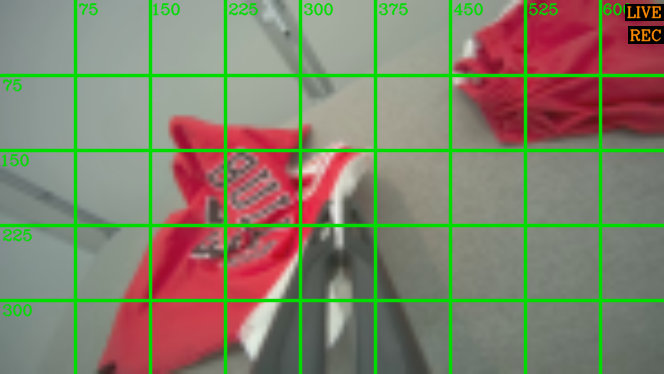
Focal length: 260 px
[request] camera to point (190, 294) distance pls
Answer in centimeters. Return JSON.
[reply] {"value_cm": 28.5}
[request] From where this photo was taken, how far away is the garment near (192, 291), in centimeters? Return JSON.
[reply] {"value_cm": 28.8}
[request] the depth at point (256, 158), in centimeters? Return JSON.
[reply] {"value_cm": 27.3}
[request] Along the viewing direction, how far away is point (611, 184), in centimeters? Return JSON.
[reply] {"value_cm": 15.7}
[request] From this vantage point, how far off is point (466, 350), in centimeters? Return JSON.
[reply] {"value_cm": 15.0}
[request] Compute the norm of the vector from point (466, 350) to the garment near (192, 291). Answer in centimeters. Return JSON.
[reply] {"value_cm": 27.6}
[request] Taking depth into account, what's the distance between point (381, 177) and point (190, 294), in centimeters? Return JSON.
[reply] {"value_cm": 24.8}
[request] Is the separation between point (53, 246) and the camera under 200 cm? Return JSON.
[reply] {"value": true}
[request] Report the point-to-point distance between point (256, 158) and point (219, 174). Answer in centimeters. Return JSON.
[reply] {"value_cm": 4.6}
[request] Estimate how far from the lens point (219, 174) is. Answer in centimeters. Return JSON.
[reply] {"value_cm": 28.0}
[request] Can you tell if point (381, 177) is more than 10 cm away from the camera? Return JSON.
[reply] {"value": true}
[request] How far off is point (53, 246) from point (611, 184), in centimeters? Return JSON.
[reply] {"value_cm": 130.4}
